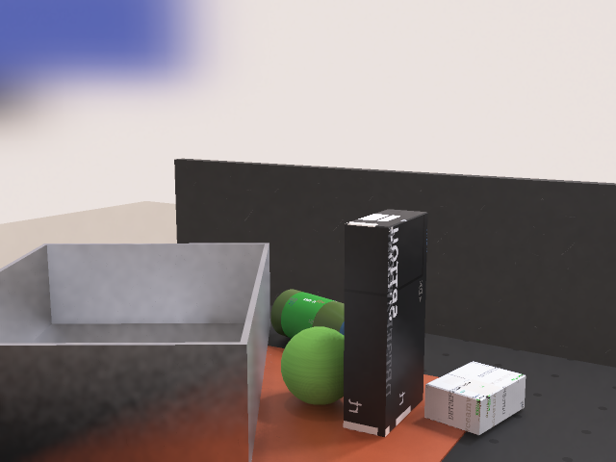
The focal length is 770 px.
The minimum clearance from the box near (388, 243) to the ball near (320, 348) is 0.3 in.
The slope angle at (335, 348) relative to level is 48°.
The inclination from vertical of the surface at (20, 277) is 0°.
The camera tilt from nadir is 80°.
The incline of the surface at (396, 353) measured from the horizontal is 90°.
